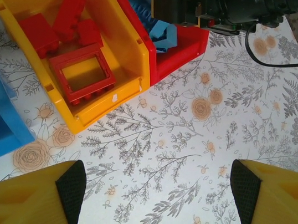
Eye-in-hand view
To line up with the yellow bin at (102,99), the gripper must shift left.
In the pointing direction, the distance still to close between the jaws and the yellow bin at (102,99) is 6.4in.
